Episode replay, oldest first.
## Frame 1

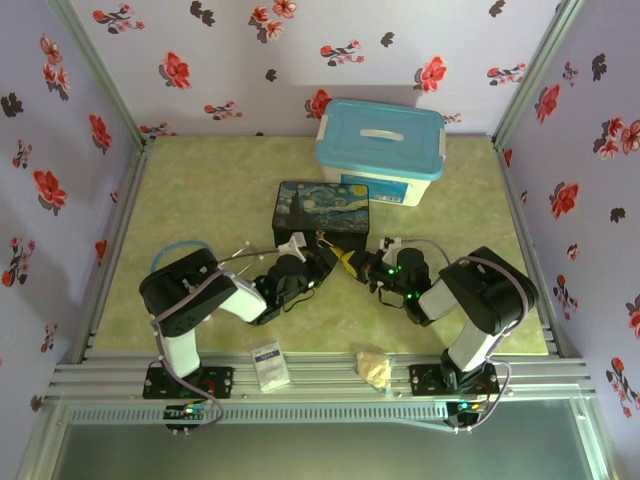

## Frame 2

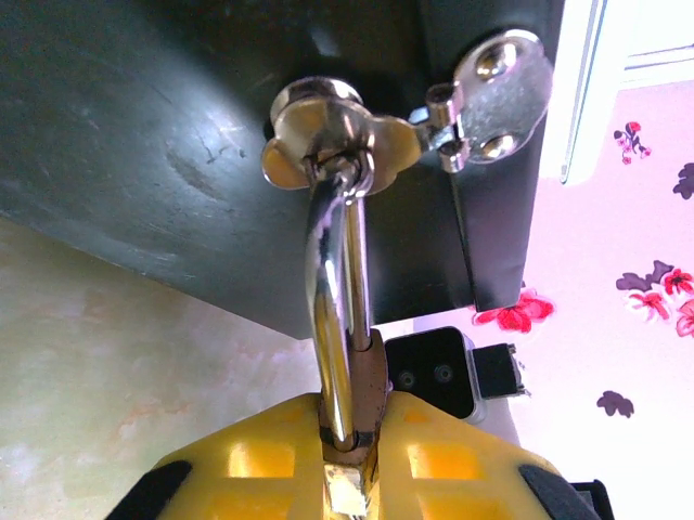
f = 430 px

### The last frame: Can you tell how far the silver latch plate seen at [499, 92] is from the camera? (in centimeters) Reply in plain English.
The distance between the camera and the silver latch plate seen at [499, 92] comes out to 5.5cm.

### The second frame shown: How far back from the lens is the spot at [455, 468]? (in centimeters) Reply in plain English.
The estimated depth of the spot at [455, 468] from the camera is 7.2cm.

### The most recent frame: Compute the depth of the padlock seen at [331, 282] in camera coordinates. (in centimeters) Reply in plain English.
The z-distance from the camera to the padlock seen at [331, 282] is 5.5cm.

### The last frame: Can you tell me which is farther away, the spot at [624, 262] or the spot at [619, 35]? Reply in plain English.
Of the spot at [624, 262] and the spot at [619, 35], the one sitting further away is the spot at [624, 262].

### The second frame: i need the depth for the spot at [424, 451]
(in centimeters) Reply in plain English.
Measured from the camera, the spot at [424, 451] is 7.0cm away.

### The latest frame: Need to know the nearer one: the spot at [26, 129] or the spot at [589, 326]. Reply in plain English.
Between the spot at [26, 129] and the spot at [589, 326], the one that comes first in depth is the spot at [26, 129].

